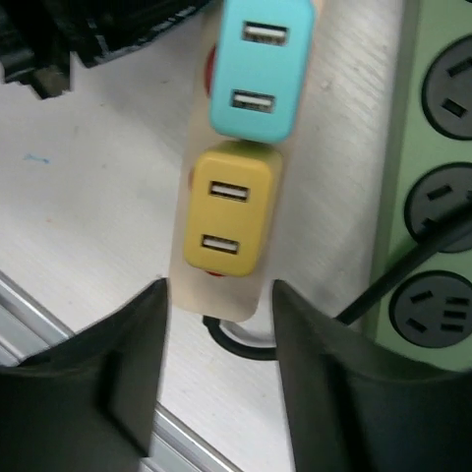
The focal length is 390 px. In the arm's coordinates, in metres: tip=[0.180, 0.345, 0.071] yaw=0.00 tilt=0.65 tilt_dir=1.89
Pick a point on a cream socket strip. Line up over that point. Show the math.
Cream socket strip: at (236, 298)
Going straight down, the gripper lands at: (247, 246)
Offset right in the image ≈ 0.001 m
Offset up in the image ≈ -0.016 m
Image right, in the arm's axes = (cos(yaw), sin(yaw)) = (cos(0.00), sin(0.00)) = (1.000, 0.000)
Image up, in the arm's axes = (-sin(yaw), cos(yaw)) = (0.000, 1.000)
Move = offset right * image right + offset up * image up = 0.001 * (1.000, 0.000) + (-0.016) * (0.000, 1.000) = (0.001, -0.016) m
New position = tip + move = (0.180, 0.345) + (0.001, -0.016) = (0.181, 0.329) m
Length of the move = sqrt(0.001^2 + (-0.016)^2) = 0.016 m
Lined up before moving (within 0.02 m)? 0.016 < 0.02, so yes
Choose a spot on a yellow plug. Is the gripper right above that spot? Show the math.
Yellow plug: at (230, 206)
Going straight down, the gripper lands at: (247, 246)
Offset right in the image ≈ 0.009 m (measured parallel to the ground, though from here the point appears left of the landing spot)
Offset up in the image ≈ 0.036 m
Image right, in the arm's axes = (cos(yaw), sin(yaw)) = (cos(0.00), sin(0.00)) = (1.000, 0.000)
Image up, in the arm's axes = (-sin(yaw), cos(yaw)) = (0.000, 1.000)
Move = offset right * image right + offset up * image up = 0.009 * (1.000, 0.000) + 0.036 * (0.000, 1.000) = (0.009, 0.036) m
New position = tip + move = (0.180, 0.345) + (0.009, 0.036) = (0.189, 0.381) m
Length of the move = sqrt(0.009^2 + 0.036^2) = 0.037 m
Lined up (within 0.02 m)? 0.037 >= 0.02, so no
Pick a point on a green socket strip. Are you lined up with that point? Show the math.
Green socket strip: at (461, 177)
Going straight down, the gripper lands at: (247, 246)
Offset right in the image ≈ 0.088 m
Offset up in the image ≈ 0.042 m
Image right, in the arm's axes = (cos(yaw), sin(yaw)) = (cos(0.00), sin(0.00)) = (1.000, 0.000)
Image up, in the arm's axes = (-sin(yaw), cos(yaw)) = (0.000, 1.000)
Move = offset right * image right + offset up * image up = 0.088 * (1.000, 0.000) + 0.042 * (0.000, 1.000) = (0.088, 0.042) m
New position = tip + move = (0.180, 0.345) + (0.088, 0.042) = (0.268, 0.387) m
Length of the move = sqrt(0.088^2 + 0.042^2) = 0.098 m
Lined up (within 0.02 m)? 0.098 >= 0.02, so no
